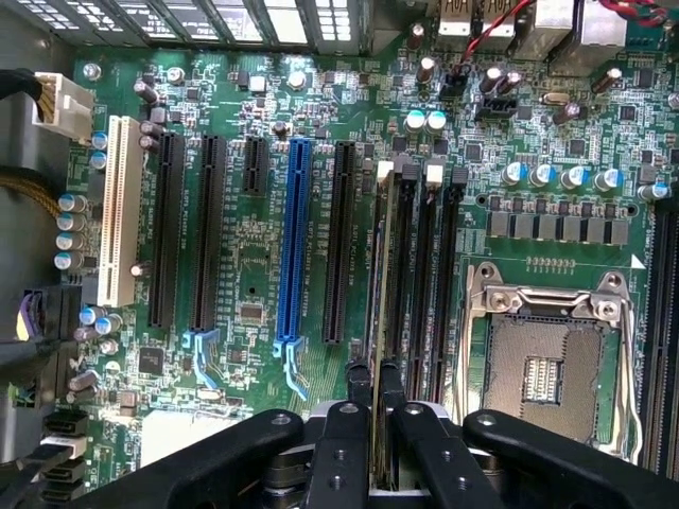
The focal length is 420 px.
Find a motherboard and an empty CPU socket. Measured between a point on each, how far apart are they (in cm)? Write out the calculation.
Motherboard: pixel (244, 276), depth ~ 19.9 cm
Empty CPU socket: pixel (547, 361), depth ~ 18.8 cm
Difference across the image ~ 14.5 cm
Depth difference = 19.9 - 18.8 = 1.1 cm
Straight-line distance = sqrt(difference across the image**2 + depth difference**2) = sqrt(14.5**2 + 1.1**2) = 14.5 cm
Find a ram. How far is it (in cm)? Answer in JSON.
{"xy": [382, 265], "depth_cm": 19.0}
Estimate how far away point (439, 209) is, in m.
0.190
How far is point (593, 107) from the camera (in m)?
0.188
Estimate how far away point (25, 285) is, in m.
0.191
